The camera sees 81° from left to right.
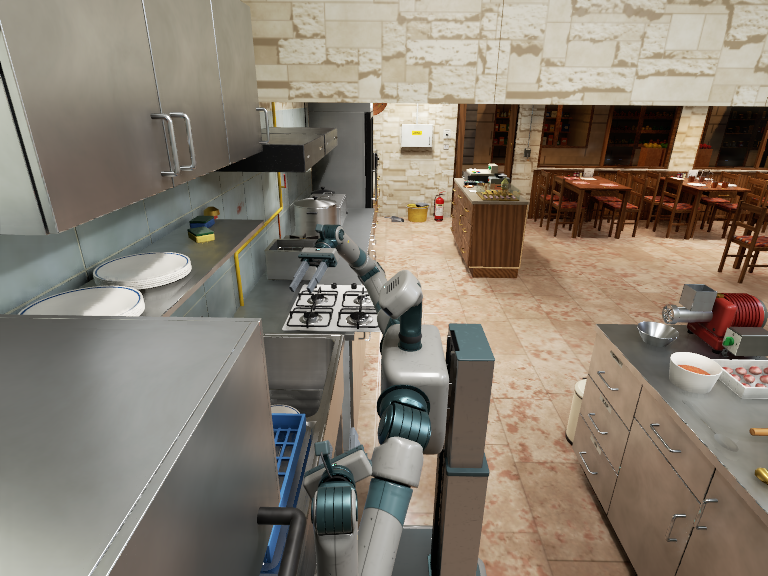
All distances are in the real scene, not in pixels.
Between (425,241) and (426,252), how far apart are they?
0.517 m

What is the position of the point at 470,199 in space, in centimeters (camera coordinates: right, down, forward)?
(96.7, -98.9, 504.8)

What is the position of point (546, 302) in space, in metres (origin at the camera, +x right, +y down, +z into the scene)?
(1.675, 0.149, 4.654)

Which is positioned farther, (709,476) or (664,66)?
(664,66)

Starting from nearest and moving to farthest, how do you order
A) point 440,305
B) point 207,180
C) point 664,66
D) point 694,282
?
point 207,180, point 664,66, point 440,305, point 694,282

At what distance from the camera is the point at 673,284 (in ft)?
16.871

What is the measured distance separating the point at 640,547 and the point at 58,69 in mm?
2368

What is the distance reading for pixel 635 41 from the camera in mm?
2155

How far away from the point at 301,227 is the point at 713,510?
2.897 meters

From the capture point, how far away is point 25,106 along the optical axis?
62.7 centimetres

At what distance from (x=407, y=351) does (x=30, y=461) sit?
922 millimetres

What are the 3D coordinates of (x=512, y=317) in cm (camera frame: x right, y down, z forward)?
(123.1, 28.3, 432.6)

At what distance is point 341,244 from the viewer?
161.6 centimetres

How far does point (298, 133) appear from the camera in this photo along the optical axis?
97.93 inches

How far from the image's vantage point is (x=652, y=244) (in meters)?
6.577

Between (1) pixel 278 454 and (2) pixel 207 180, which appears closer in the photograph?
(1) pixel 278 454

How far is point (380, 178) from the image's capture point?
25.387 feet

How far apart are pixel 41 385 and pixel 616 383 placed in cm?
213.2

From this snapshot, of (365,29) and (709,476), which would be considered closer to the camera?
(709,476)

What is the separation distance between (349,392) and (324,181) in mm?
2945

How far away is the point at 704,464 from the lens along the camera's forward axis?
57.96 inches

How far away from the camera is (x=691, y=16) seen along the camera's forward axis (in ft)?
6.930

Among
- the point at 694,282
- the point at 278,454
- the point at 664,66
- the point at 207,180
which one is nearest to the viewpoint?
the point at 278,454
